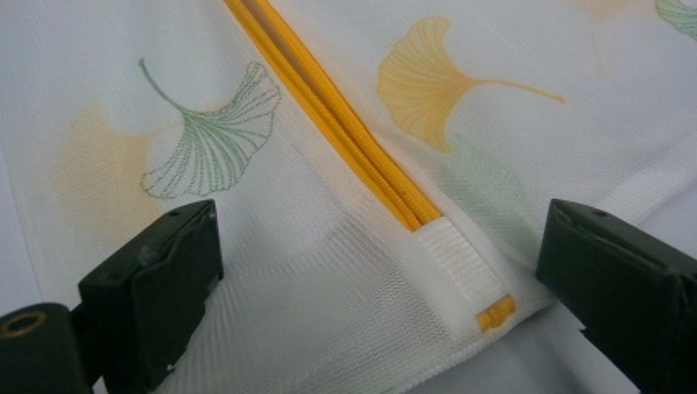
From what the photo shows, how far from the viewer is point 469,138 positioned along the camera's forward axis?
115 mm

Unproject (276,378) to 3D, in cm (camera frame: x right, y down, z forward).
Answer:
(-1.5, 3.9, 7.6)

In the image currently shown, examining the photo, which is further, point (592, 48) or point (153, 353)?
point (592, 48)

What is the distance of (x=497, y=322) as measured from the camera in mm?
78

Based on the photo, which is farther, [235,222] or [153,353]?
[235,222]

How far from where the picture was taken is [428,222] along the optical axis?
0.088m

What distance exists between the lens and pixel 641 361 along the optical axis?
0.202 feet

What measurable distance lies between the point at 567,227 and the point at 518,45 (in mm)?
89

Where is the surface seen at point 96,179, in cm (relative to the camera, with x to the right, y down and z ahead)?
(-7.8, -0.5, 10.9)

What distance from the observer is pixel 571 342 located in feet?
0.275

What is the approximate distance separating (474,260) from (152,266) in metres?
0.067

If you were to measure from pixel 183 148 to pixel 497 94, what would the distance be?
10.6 cm

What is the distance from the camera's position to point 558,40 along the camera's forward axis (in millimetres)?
134

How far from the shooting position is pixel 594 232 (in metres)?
0.069

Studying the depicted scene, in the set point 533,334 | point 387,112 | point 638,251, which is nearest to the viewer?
point 638,251

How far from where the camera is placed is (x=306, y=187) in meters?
0.095

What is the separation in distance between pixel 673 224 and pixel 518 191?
0.042 metres
